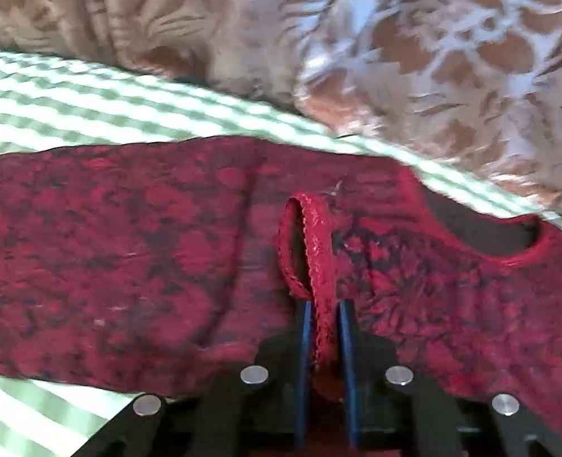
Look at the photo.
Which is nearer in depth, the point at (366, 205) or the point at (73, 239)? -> the point at (73, 239)
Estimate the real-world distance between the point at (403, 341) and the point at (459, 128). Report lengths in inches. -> 11 inches
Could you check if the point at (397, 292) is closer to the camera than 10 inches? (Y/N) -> Y
